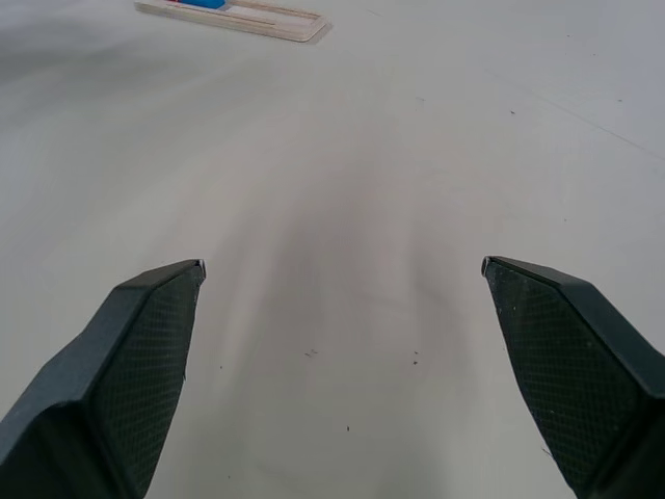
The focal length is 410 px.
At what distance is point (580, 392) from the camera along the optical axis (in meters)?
0.07

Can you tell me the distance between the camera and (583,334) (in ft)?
0.22

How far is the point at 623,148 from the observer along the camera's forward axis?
24.2 cm

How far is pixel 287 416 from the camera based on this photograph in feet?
0.41

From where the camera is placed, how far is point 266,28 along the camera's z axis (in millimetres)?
334

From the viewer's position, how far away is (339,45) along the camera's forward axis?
328 mm

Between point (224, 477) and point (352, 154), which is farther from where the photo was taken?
point (352, 154)

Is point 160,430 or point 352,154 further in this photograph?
point 352,154

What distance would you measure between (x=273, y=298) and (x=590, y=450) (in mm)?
113

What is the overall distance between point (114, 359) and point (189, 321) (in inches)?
1.34

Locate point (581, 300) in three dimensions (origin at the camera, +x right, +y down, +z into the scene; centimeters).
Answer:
(4.4, 0.9, 7.0)

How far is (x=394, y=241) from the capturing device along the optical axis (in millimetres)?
178

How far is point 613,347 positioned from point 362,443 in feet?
0.27

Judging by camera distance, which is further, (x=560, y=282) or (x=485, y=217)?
(x=485, y=217)

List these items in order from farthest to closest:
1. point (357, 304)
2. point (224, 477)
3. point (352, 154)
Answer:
point (352, 154)
point (357, 304)
point (224, 477)

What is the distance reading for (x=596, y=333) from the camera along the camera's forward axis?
63 millimetres

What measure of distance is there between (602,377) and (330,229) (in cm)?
13.1

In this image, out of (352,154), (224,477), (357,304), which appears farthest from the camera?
(352,154)

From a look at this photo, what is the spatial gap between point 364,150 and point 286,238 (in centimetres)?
8.0

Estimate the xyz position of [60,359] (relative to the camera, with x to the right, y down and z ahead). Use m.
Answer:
(-0.039, 0.016, 0.060)

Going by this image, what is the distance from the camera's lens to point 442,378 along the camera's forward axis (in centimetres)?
13.5

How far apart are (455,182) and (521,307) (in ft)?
0.45

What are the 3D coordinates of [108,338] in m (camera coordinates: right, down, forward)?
(-0.033, 0.014, 0.062)
